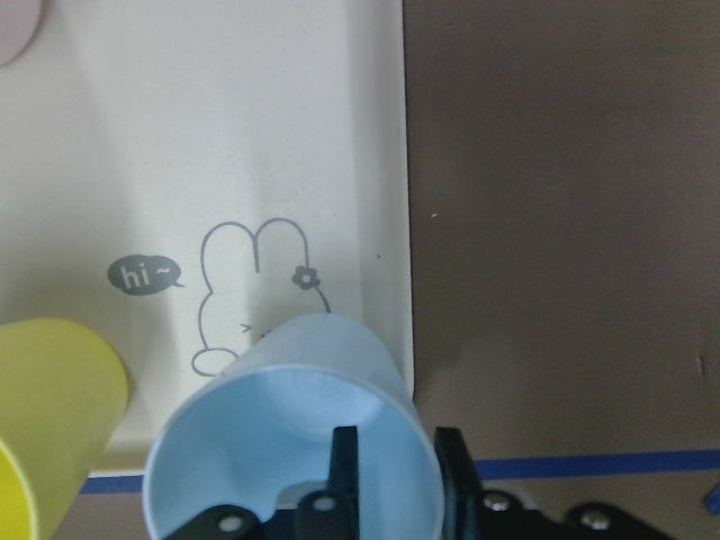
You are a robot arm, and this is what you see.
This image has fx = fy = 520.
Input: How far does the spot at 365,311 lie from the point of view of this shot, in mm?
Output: approximately 208 mm
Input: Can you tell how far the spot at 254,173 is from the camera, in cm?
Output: approximately 19.6 cm
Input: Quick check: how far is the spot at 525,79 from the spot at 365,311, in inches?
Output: approximately 4.2 in
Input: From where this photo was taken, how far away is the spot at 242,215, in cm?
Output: approximately 20.0 cm
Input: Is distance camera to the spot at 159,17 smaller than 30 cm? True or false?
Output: true
